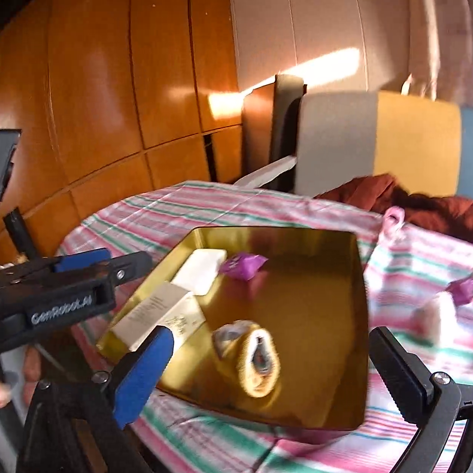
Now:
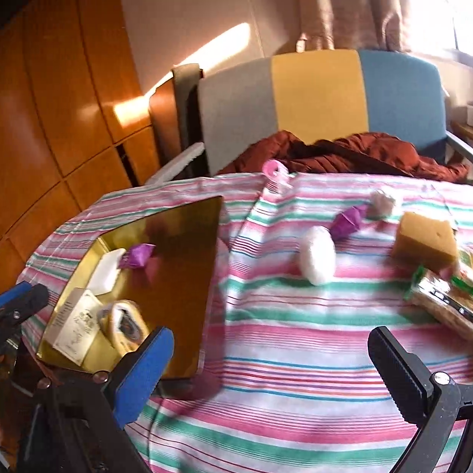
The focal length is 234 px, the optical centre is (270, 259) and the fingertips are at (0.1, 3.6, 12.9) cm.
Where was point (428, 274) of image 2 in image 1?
out of view
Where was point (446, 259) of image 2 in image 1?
out of view
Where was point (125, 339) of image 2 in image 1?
[253, 372]
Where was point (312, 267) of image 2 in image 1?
[439, 332]
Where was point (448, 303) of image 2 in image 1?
out of view
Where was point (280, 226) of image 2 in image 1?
[398, 279]
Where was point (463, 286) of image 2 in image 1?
out of view
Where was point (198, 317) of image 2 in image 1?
[321, 358]
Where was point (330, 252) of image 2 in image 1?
[453, 321]
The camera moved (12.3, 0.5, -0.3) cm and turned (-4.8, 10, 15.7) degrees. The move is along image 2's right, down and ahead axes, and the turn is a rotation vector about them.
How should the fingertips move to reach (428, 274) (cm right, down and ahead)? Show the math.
Same point in image 1: out of view, so can't triangulate
Depth by eye ≈ 21.7 cm
Right of the camera ≈ 17.7 cm
Down from the camera ≈ 1.7 cm
From the fingertips = (right, down, depth) − fingertips = (17.7, 1.7, 21.7) − (0.1, 3.6, 12.9) = (17.6, -1.9, 8.8) cm
If I closed now, would that point be between the fingertips? no
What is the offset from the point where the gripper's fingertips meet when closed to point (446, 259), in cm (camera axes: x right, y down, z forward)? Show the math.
Same point in image 1: out of view, so can't triangulate
Depth by eye ≈ 21.4 cm
Right of the camera ≈ 20.5 cm
Down from the camera ≈ 0.1 cm
From the fingertips = (right, down, depth) − fingertips = (20.5, 0.1, 21.4) − (0.1, 3.6, 12.9) = (20.4, -3.5, 8.5) cm
If I closed now, would that point be between the fingertips? no
